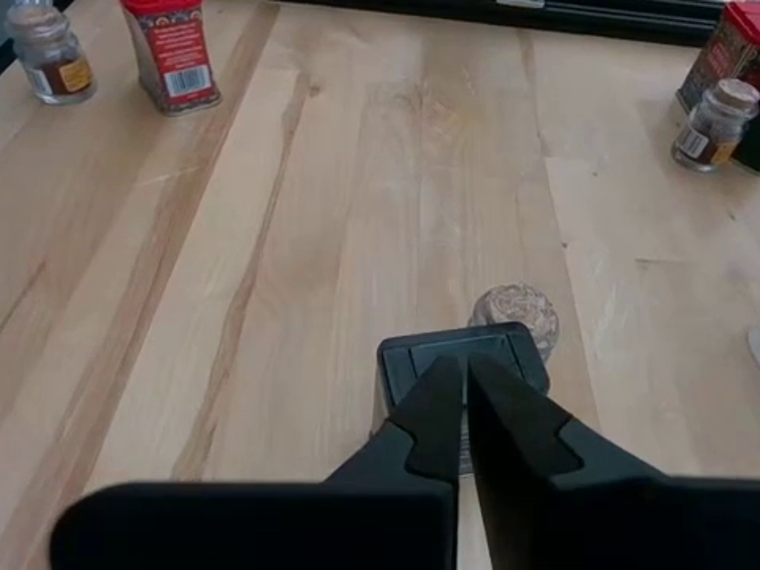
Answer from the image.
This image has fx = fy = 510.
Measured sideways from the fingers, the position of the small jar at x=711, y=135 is 21 cm right.
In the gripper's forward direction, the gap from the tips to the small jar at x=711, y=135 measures 30 cm.
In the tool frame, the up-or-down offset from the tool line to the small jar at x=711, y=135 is 3 cm up.
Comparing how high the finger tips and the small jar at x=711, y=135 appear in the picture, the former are lower.
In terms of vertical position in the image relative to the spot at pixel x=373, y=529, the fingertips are further up.
